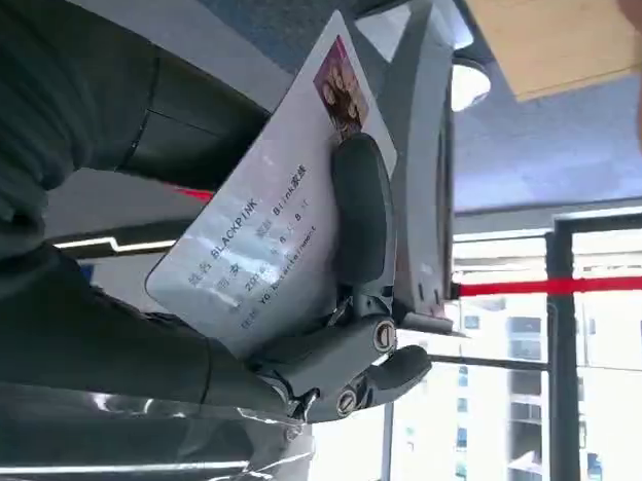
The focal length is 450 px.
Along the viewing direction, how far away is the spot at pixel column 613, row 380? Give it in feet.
8.8 feet
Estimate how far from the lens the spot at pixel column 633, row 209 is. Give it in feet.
9.0 feet
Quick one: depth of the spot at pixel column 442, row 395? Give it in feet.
10.6 feet
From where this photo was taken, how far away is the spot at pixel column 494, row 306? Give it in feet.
10.5 feet
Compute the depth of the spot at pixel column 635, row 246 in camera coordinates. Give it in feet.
9.4 feet
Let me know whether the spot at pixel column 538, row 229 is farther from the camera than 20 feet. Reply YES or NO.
NO
